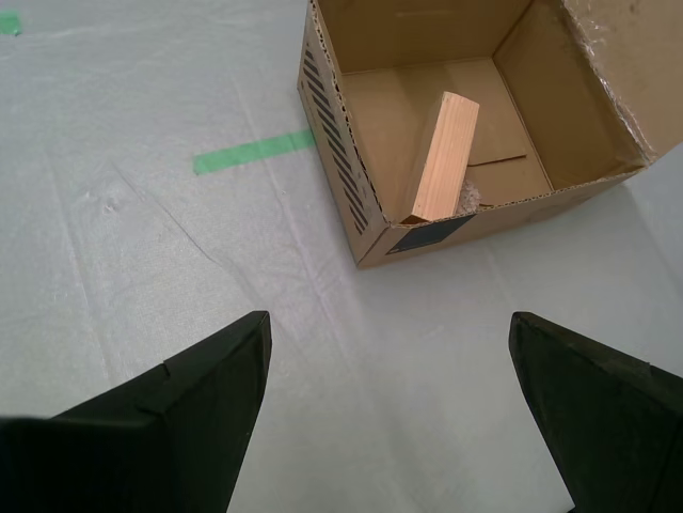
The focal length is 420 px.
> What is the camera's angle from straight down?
20°
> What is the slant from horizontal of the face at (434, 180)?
4°
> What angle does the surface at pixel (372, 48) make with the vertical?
2°
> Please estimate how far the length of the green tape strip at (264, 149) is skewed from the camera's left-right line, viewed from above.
22°
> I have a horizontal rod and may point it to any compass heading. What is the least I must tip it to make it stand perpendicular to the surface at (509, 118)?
89°
